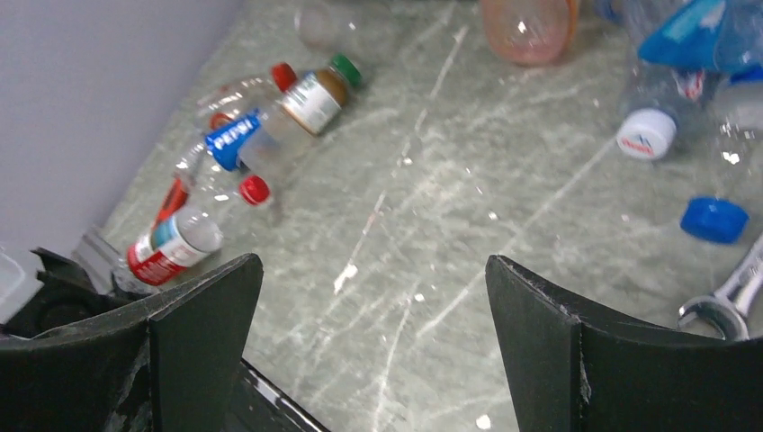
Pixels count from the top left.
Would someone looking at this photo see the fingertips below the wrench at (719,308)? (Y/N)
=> N.
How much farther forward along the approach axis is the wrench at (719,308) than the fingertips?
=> Roughly 2.8 centimetres.
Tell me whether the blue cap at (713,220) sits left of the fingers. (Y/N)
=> N.
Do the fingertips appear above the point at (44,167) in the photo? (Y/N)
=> N.
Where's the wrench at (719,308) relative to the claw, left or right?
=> Right.
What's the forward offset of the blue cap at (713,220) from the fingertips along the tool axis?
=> Roughly 6.6 centimetres.
